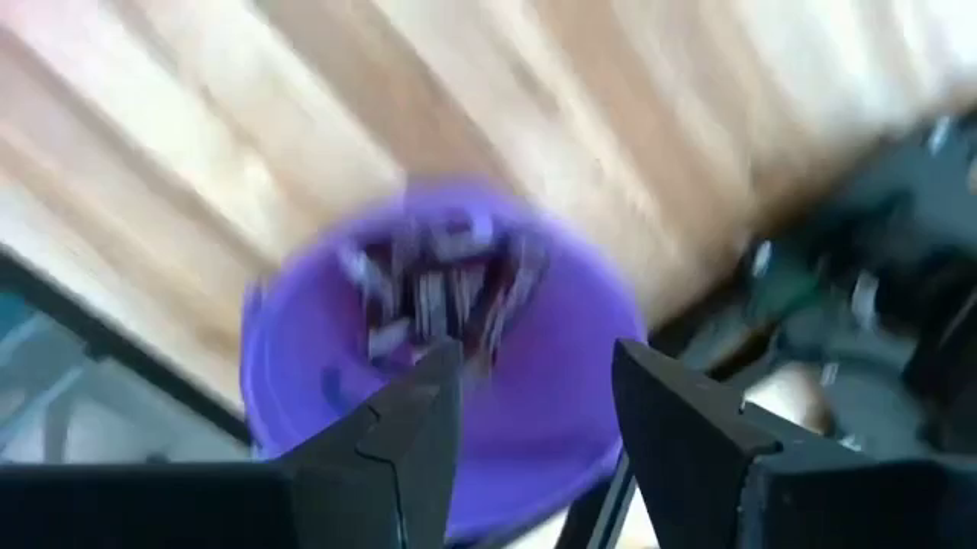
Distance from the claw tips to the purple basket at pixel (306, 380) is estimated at 13.8 centimetres.
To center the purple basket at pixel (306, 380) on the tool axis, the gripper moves 9.2 centimetres left and 6.0 centimetres down.
